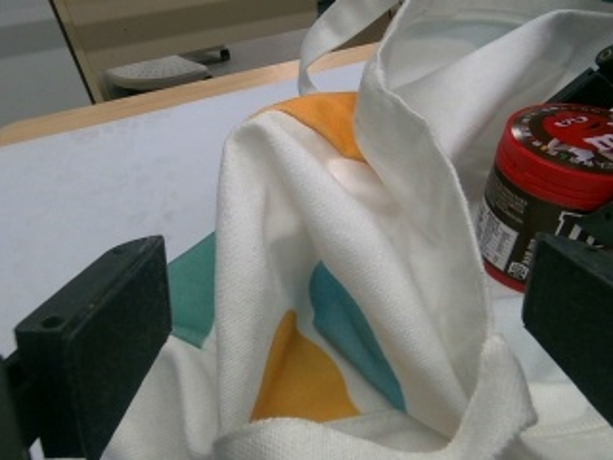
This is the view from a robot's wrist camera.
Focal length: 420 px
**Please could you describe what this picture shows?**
A white cloth bag with orange, teal and green patches lies on a table between two black gripper fingers, with a red-lidded item beside it.

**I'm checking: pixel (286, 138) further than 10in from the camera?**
no

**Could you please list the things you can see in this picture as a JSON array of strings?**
["white cloth bag with coloured patches", "dark jar with a red lid", "black gripper fingers", "white tabletop with a wooden edge"]

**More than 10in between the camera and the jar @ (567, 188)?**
no

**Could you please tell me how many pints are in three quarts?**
Six pints

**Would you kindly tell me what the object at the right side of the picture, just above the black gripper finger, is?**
It is a dark jar with a red lid.

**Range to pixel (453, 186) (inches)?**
5.3in

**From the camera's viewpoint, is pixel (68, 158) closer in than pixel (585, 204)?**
no

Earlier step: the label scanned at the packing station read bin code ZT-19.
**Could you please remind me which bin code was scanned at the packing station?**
The bin code scanned was ZT-19.

